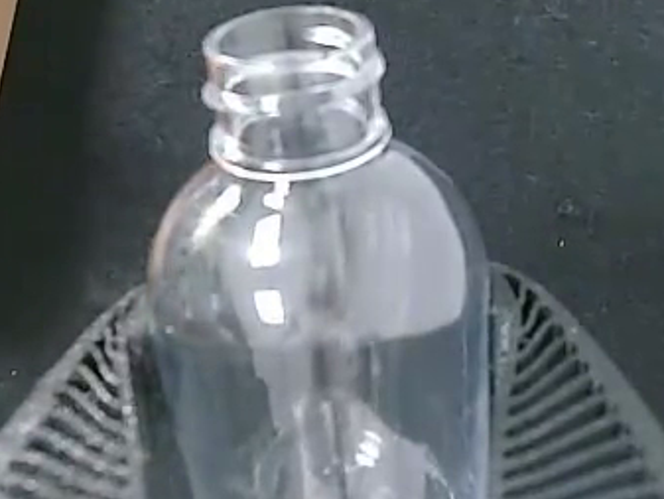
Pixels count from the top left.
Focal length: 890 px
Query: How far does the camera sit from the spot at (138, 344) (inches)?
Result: 4.6 in
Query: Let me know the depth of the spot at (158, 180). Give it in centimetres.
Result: 25.9 cm
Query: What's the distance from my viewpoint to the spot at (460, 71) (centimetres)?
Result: 26.6 cm
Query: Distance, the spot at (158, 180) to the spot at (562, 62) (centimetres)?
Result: 12.5 cm
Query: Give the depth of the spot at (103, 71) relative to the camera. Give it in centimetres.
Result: 27.2 cm
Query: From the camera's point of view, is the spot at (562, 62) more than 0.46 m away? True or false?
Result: false
